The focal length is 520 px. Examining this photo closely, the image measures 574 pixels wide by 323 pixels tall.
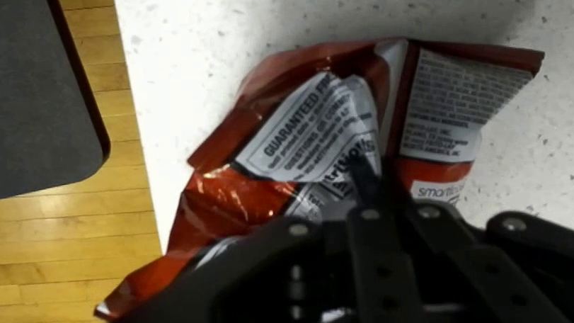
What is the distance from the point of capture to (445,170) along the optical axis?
16.9cm

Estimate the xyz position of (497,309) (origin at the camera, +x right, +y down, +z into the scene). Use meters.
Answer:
(0.034, 0.024, 0.087)

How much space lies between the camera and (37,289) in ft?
4.308

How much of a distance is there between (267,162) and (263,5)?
73 millimetres

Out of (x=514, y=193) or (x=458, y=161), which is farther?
(x=514, y=193)

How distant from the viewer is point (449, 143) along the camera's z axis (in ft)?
0.548

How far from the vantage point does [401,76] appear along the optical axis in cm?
16.4

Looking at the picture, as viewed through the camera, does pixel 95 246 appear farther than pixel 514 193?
Yes

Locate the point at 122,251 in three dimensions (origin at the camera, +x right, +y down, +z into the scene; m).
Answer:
(-0.401, 0.218, 1.267)

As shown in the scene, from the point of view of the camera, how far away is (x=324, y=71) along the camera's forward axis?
0.159 meters

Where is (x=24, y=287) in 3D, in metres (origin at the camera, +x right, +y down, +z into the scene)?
(-0.664, 0.319, 1.312)

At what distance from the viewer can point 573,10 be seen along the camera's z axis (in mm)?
199

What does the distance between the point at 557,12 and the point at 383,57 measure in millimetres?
88

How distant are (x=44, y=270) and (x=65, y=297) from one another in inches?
3.49

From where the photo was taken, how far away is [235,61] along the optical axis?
20.8 centimetres

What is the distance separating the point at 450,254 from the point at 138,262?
1263 millimetres

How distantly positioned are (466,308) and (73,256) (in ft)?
4.319

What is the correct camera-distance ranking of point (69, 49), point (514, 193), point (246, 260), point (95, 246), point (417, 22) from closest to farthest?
point (246, 260), point (417, 22), point (514, 193), point (69, 49), point (95, 246)

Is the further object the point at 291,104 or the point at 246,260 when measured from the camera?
the point at 291,104

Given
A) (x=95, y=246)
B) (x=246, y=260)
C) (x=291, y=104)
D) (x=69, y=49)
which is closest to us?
(x=246, y=260)

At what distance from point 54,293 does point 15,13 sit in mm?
1194

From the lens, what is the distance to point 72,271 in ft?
4.236

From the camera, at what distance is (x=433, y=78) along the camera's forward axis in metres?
0.163
